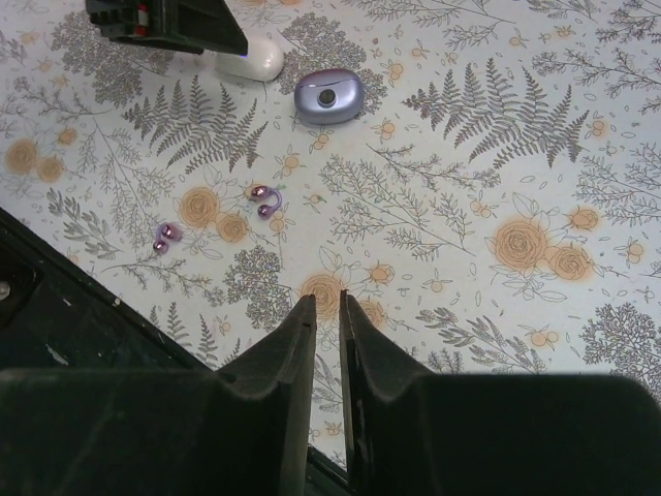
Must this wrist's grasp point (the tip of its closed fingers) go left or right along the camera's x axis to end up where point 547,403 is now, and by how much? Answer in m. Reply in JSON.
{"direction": "right", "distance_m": 0.019}

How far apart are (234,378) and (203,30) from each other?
31.3cm

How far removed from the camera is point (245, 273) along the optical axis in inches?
14.51

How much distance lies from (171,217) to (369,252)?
7.57 inches

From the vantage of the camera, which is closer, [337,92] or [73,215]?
[337,92]

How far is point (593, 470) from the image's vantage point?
29 mm

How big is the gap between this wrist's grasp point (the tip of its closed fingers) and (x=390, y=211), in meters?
0.223

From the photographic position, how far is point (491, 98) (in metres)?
0.361

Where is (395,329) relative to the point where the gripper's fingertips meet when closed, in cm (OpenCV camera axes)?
(5.5, 4.5, 19.2)

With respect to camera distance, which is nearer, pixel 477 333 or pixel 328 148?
pixel 477 333

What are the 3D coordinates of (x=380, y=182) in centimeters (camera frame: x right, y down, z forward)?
(4.4, -6.3, 36.4)

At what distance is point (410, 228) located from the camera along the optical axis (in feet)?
1.157

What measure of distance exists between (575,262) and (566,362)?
0.262 ft

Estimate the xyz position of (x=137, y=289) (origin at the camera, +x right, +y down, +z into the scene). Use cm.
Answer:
(-18.2, 3.5, 38.2)

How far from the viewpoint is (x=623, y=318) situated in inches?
12.43

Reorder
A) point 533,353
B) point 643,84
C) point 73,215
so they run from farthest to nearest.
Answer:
1. point 73,215
2. point 643,84
3. point 533,353

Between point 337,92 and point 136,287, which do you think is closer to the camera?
point 337,92

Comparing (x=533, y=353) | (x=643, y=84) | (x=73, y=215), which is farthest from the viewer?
(x=73, y=215)

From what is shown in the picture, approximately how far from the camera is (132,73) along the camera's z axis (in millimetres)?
424

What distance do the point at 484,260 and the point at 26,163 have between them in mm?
471

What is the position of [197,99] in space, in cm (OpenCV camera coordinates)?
(-13.4, -15.4, 40.6)

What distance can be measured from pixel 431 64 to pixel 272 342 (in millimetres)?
356

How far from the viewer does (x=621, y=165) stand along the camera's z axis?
0.335m

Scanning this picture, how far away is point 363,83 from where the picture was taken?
0.382 metres

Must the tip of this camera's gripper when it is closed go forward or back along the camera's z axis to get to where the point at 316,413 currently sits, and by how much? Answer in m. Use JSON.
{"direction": "forward", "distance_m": 0.190}

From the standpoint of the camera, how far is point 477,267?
33.9cm

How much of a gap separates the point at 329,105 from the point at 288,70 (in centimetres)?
7.7
